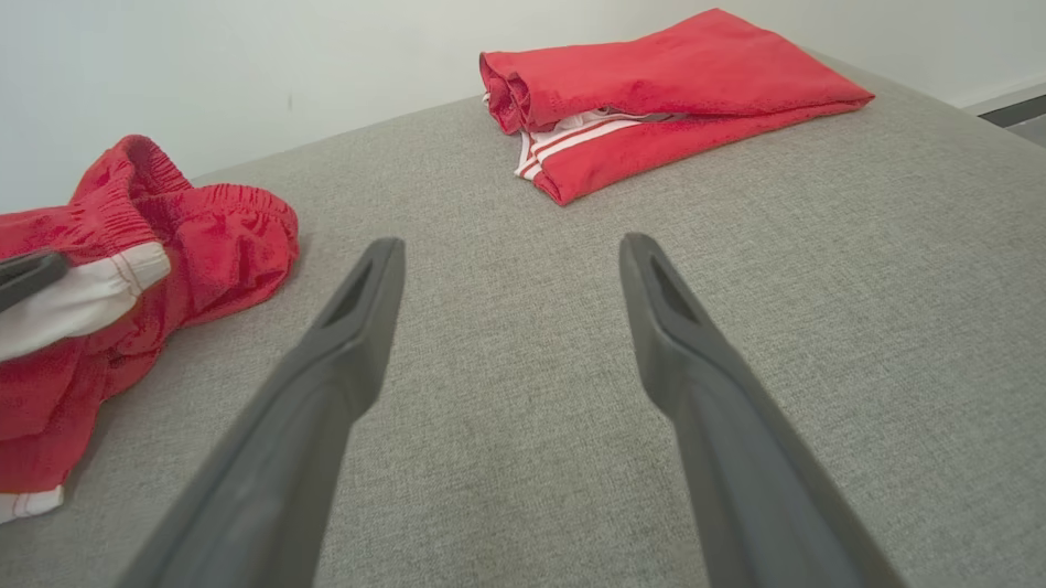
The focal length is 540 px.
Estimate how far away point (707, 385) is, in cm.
7.6
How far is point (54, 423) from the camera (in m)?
0.211
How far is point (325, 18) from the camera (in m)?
0.581
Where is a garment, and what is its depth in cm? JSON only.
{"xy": [616, 106], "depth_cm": 31.1}
